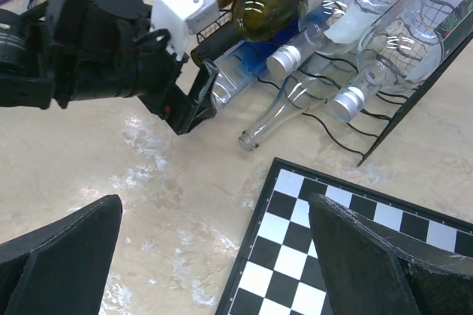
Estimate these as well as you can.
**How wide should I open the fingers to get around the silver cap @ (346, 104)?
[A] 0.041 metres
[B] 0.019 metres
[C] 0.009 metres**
[A] 0.041 metres

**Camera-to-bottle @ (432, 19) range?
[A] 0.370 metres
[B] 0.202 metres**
[A] 0.370 metres

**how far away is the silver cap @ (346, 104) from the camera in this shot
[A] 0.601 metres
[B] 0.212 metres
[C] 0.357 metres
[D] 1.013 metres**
[C] 0.357 metres

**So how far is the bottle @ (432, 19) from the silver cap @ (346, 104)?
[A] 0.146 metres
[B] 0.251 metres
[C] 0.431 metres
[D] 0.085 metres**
[A] 0.146 metres

